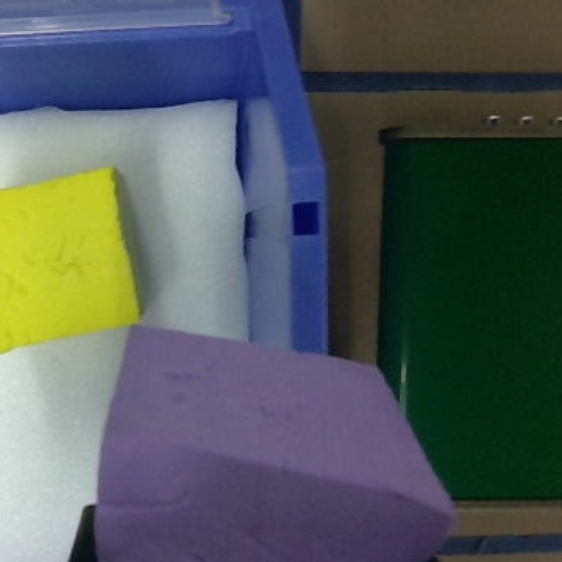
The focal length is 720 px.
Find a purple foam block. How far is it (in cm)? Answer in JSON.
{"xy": [273, 500], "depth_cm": 12.0}
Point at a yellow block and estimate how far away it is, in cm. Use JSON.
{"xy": [50, 247], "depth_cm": 27.2}
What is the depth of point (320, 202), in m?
0.227
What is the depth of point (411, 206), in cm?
29.6
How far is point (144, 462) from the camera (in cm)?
12.0
